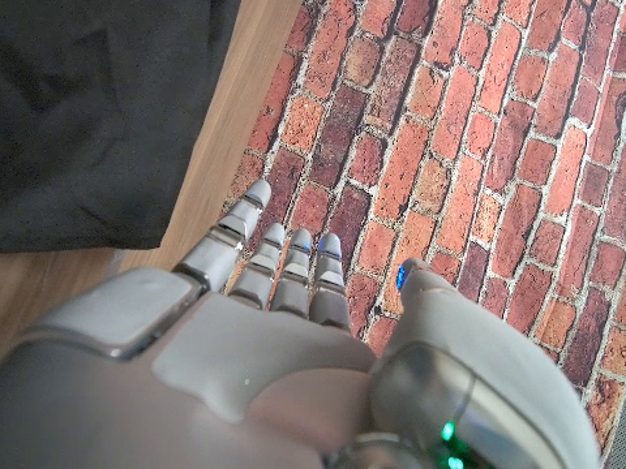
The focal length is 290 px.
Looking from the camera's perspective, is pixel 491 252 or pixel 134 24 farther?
pixel 491 252

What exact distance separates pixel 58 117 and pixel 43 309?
10.6cm

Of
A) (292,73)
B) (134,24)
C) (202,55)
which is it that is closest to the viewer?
(134,24)

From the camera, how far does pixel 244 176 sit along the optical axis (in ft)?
1.72

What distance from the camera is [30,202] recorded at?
13.4cm

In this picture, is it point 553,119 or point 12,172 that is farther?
point 553,119

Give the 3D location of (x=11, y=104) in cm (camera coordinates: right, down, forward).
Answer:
(-11.8, -4.7, 11.7)

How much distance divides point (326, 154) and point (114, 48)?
416mm

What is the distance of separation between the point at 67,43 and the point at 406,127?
1.749ft

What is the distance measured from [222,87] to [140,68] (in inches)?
6.37

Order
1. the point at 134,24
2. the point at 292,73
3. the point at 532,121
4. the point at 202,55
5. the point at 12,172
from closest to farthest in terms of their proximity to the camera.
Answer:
the point at 12,172
the point at 134,24
the point at 202,55
the point at 292,73
the point at 532,121

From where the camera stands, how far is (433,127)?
1.869ft

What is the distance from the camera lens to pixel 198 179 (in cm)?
34.9

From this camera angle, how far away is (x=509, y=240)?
1.929 feet

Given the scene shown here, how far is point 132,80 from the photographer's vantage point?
0.17 meters

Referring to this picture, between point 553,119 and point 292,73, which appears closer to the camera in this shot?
point 292,73

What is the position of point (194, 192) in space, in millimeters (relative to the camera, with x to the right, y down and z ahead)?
(-141, -47, 352)

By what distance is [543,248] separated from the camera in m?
0.59

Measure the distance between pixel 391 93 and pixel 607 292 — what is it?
57.9 centimetres

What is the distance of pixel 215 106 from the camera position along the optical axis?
32.5cm

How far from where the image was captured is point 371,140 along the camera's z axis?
21.93 inches

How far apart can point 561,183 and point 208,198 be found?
2.266 feet

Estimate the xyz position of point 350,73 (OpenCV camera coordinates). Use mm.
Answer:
(72, -283, 561)
